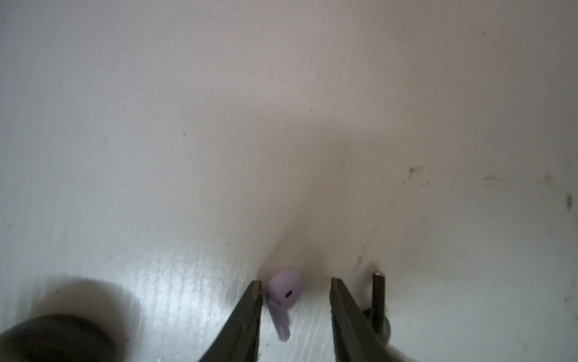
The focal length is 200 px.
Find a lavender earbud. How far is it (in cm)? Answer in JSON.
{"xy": [286, 283], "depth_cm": 9.8}
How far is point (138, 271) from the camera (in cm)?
9.0
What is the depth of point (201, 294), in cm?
9.6
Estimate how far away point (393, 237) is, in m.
0.105
